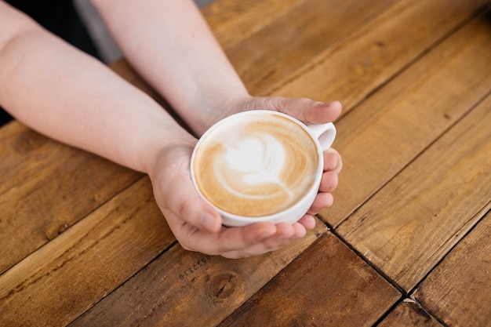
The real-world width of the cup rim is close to 10 centimetres.
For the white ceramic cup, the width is 9 centimetres.
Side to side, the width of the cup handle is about 2 centimetres.
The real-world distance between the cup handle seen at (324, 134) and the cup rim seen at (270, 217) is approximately 11 centimetres.
